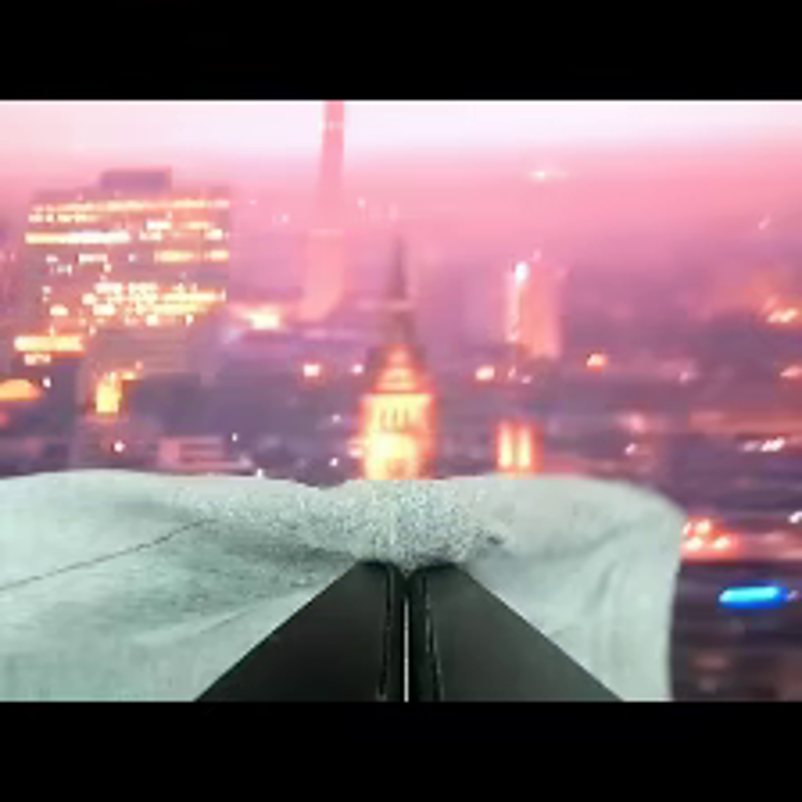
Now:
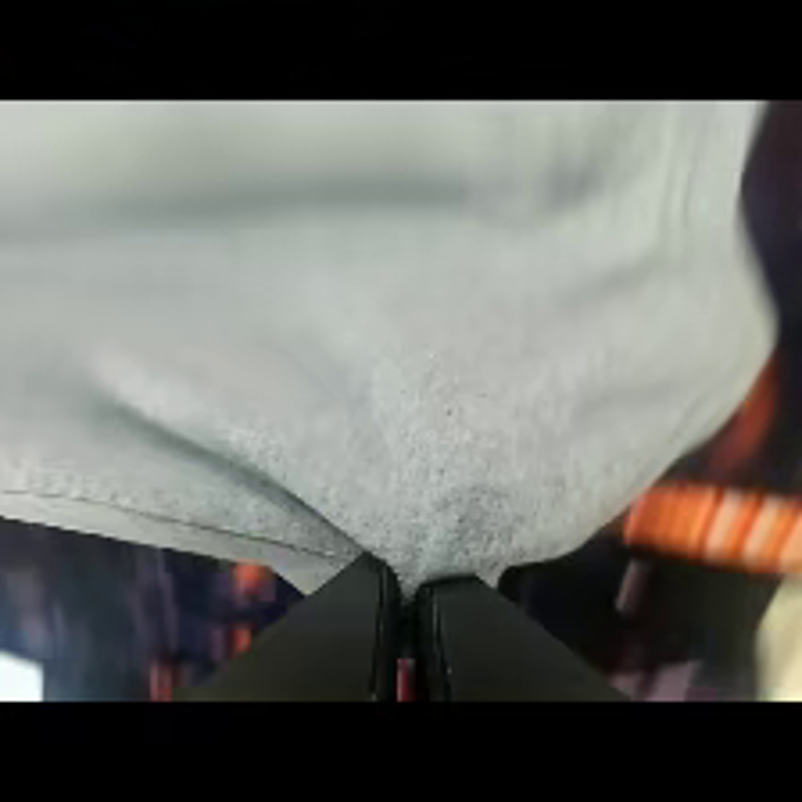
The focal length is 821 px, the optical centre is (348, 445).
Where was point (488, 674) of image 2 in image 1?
on the gripper
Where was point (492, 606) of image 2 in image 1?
on the gripper
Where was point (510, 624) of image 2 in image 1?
on the gripper
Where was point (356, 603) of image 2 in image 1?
on the gripper
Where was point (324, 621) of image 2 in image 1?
on the gripper
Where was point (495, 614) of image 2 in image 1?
on the gripper
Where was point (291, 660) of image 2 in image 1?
on the gripper
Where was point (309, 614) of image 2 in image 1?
on the gripper
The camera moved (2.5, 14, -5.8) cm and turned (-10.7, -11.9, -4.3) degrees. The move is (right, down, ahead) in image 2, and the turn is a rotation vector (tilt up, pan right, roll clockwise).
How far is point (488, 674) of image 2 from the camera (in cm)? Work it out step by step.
Same point in image 1: it moves with the camera, so can't triangulate
Depth: about 11.0 cm
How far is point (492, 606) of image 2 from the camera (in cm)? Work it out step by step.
Same point in image 1: it moves with the camera, so can't triangulate
Depth: about 13.2 cm
